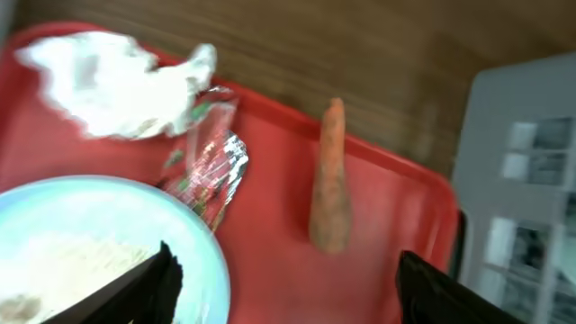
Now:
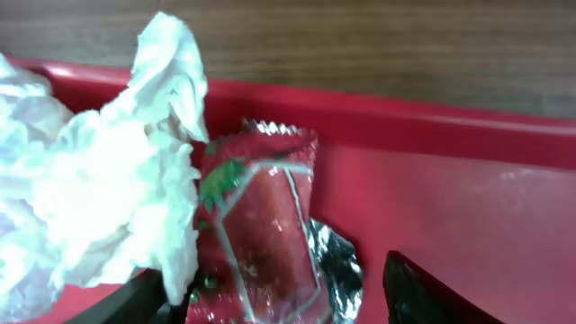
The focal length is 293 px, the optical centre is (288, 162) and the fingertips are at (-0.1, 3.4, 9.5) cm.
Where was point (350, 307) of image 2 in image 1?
[236, 178]
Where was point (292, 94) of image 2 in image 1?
[236, 85]
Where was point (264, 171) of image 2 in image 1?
[217, 106]
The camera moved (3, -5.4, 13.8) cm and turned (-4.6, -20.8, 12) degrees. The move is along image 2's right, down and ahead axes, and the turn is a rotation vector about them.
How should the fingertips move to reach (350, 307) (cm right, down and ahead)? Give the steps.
Match in image 1: (236, 178)
Lens distortion: small
Without the rotation = (236, 178) rotated by (4.6, 20.8, -12) degrees = (345, 154)
Shift in y = 154 − 307 = -153 px
Pixels from centre = 154 − 162 = -8 px
Depth = (focal length × move down − pixels from centre × move ahead) ÷ shift = (293 × (-5.4) − (-8) × 13.8) ÷ (-153) = (-1582.2 − (-110.4)) ÷ (-153) = -1471.8 ÷ (-153) = 9.6 cm
Right of the camera = (x − centre x) × depth ÷ focal length = (350 − 288) × 9.6 ÷ 293 = 2.0 cm
Down from the camera = (y − centre y) × depth ÷ focal length = (307 − 162) × 9.6 ÷ 293 = 4.8 cm
Offset = (right, down, depth) − fingertips = (2.0, 4.8, 9.6) − (-0.1, 3.4, 9.5) = (2.1, 1.4, 0.1) cm
Is that point where the fingertips would close? maybe
